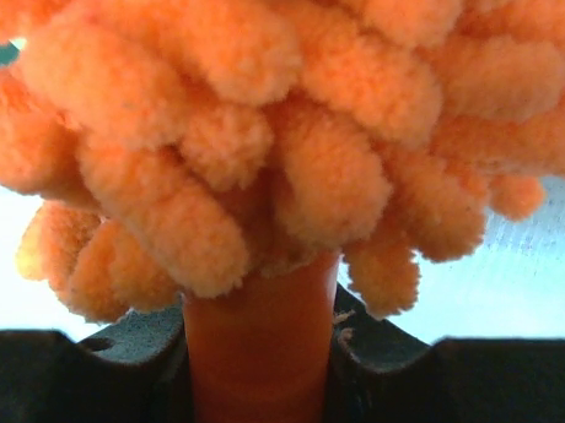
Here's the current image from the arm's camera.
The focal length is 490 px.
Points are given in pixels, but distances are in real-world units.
The direct distance between the point at (208, 342) and the point at (27, 365) works out to 45 mm.
From where the picture was taken, the point at (545, 38) is about 59 mm away.
Of the point at (208, 342) and the point at (485, 285), the one with the larger depth is the point at (485, 285).
